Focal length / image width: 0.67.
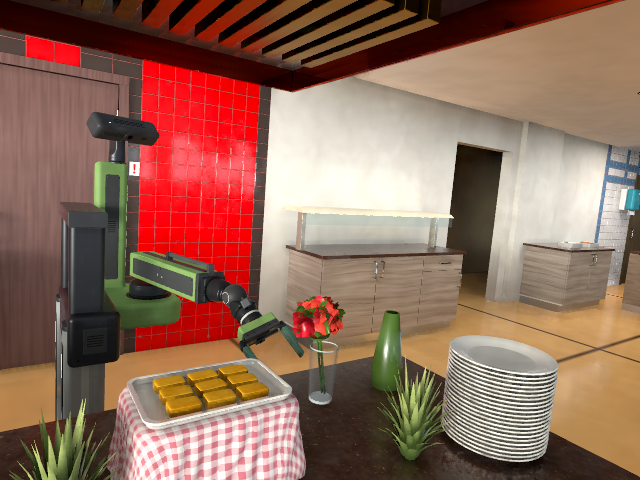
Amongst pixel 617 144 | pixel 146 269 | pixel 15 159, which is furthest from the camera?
pixel 617 144

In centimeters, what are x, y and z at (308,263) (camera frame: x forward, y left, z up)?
(378.6, 10.1, -20.6)

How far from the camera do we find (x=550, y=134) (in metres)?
6.14

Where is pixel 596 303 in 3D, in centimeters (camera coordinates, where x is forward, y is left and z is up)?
(638.3, -407.9, -93.7)

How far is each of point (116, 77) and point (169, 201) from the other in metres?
0.95

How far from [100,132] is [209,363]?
2236 millimetres

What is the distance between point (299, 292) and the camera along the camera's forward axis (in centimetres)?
391.3

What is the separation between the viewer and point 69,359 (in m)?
1.33

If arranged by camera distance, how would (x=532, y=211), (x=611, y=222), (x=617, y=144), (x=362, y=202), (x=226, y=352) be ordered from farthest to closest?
(x=611, y=222)
(x=617, y=144)
(x=532, y=211)
(x=362, y=202)
(x=226, y=352)

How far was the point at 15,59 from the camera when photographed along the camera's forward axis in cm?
275.1

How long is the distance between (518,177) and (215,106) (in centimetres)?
432.4

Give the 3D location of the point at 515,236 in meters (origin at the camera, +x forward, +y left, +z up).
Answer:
(6.014, -2.717, 0.049)

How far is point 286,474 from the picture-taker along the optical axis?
78.8cm

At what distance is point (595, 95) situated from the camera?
4.23m

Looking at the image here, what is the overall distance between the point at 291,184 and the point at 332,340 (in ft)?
4.82

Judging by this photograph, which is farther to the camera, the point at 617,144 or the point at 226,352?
the point at 617,144

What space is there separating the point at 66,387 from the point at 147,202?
2.18 m

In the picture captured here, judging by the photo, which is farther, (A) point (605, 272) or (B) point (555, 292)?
(A) point (605, 272)

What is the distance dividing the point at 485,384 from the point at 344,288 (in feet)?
9.39

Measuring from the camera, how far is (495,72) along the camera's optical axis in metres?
3.73

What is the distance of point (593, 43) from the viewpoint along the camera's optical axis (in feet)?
9.54

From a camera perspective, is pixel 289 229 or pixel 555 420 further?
pixel 289 229

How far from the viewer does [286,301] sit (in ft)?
13.49
